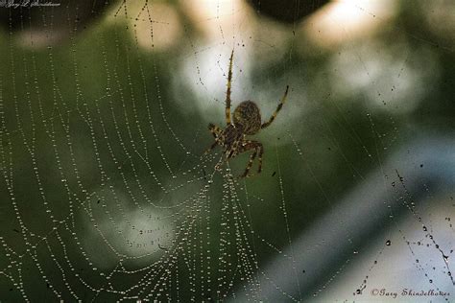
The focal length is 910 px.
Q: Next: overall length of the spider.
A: 3.1 cm
